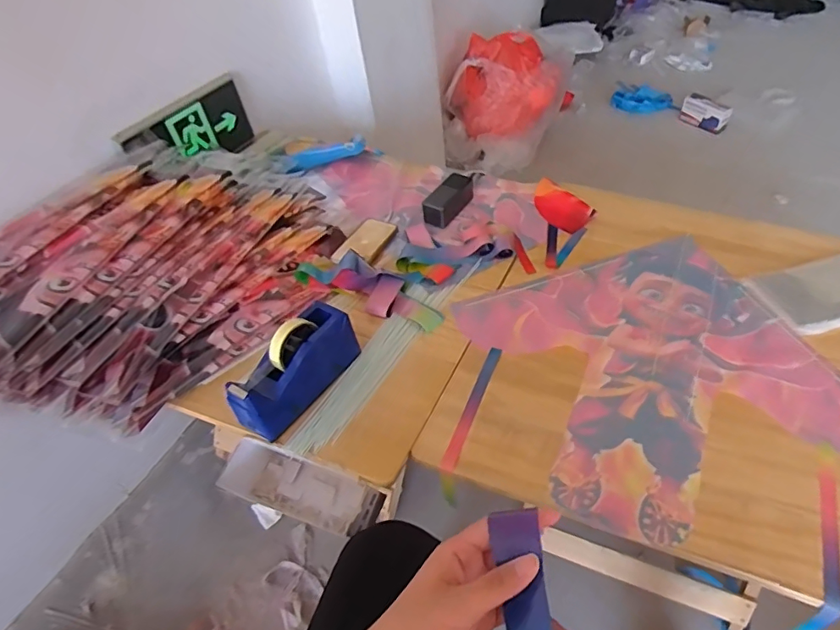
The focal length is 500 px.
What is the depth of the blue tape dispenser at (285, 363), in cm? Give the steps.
Opposite edges: (346, 313), (238, 422)
True span ≈ 23.0 cm
Apparent span = √((346 − 238)² + (422 − 313)²) = 153 px
Depth = focal length × true span / apparent span = 500 × 23.0 / 153 = 75.2 cm
